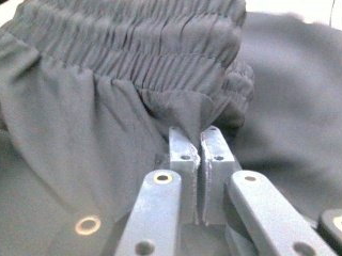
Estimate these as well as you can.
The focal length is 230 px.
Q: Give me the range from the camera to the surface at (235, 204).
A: 6.9 centimeters.
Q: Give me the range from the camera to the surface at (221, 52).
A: 11.8 centimeters.
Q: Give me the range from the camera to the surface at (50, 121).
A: 15.6 centimeters.
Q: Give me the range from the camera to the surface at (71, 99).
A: 15.0 centimeters.
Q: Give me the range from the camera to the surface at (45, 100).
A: 15.8 centimeters.
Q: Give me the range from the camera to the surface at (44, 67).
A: 15.5 centimeters.
